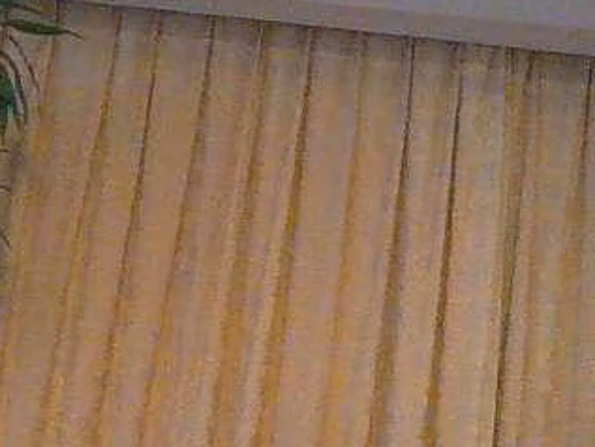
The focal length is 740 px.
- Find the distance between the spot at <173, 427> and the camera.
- 229.7cm
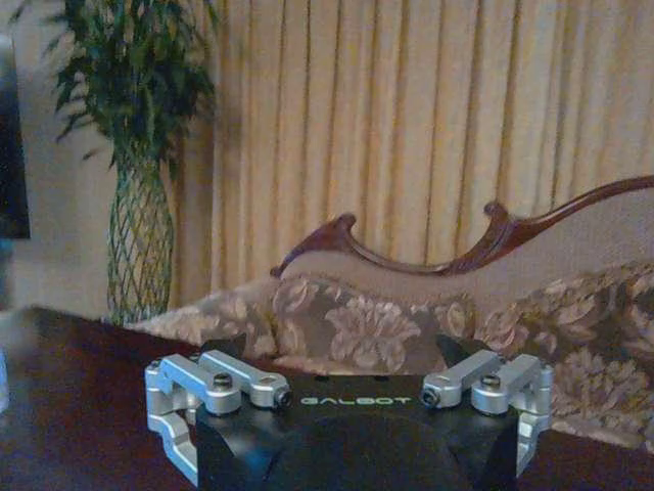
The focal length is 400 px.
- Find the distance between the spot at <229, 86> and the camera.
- 239.3cm
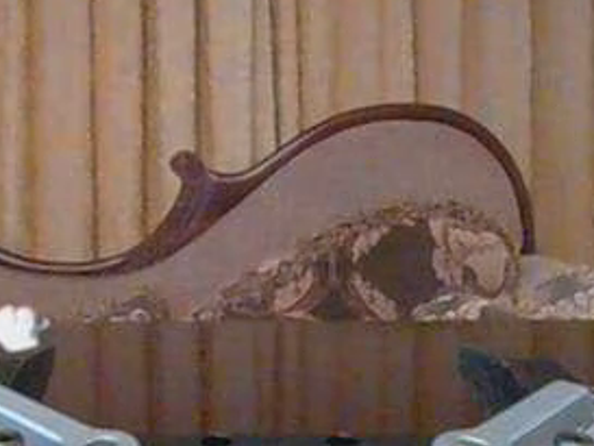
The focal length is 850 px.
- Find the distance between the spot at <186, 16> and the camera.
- 246.7cm
